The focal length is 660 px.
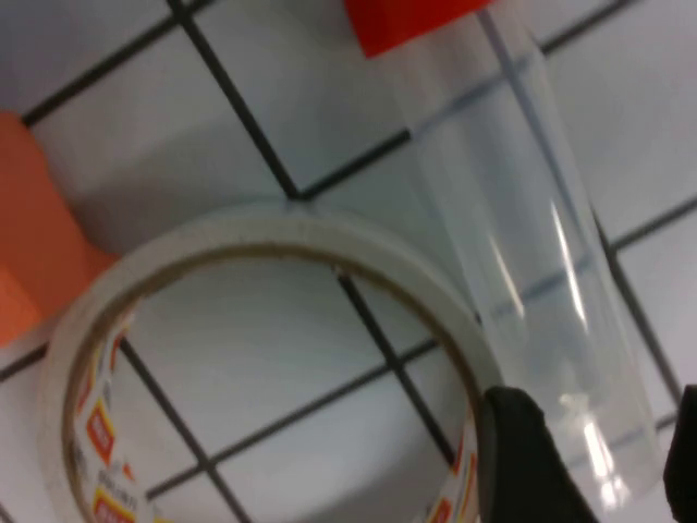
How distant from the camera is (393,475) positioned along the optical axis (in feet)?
0.493

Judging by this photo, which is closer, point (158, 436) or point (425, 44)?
point (425, 44)

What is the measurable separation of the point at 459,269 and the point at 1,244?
0.085 meters

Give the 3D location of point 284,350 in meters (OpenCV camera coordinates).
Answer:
(-0.014, 0.018, 0.145)

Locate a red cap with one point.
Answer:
(407, 15)

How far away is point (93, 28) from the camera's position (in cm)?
13.2

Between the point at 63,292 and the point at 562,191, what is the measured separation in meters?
0.097

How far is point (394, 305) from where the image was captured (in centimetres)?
14.1

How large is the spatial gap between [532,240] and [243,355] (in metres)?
0.066

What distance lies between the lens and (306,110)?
5.25 inches

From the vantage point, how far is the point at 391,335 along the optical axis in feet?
0.469

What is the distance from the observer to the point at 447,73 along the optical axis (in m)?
0.131

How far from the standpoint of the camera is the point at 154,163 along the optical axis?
5.39 inches

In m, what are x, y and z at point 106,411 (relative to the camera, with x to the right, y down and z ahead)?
(-0.054, 0.032, 0.148)

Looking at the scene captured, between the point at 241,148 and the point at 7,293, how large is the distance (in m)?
0.052

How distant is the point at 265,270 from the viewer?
0.463 ft
